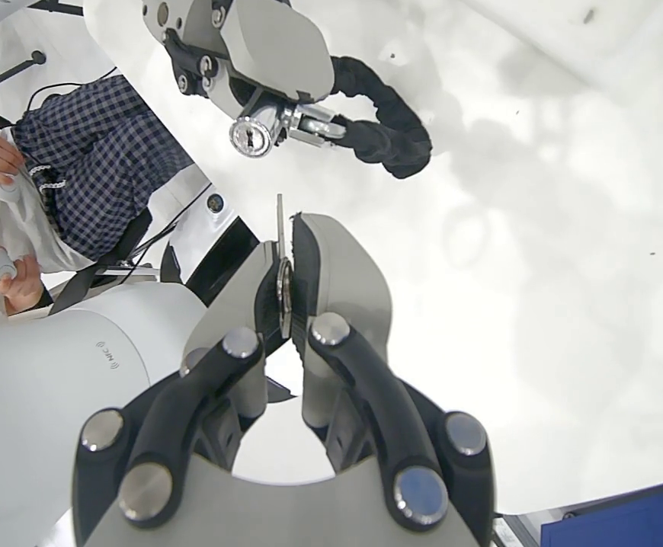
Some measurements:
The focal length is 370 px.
Query: Can you tell me which is farther away, the point at (223, 118) or the point at (21, 308)?
Result: It would be the point at (21, 308).
Query: From the camera, how far is the point at (429, 239)?
Result: About 42.4 centimeters from the camera.
Query: Please estimate how far the point at (558, 359) lies from the point at (327, 369).
Result: Looks like 42.3 centimeters.
Query: What's the distance from my viewpoint to the point at (139, 314)?
Result: Roughly 48.6 centimeters.
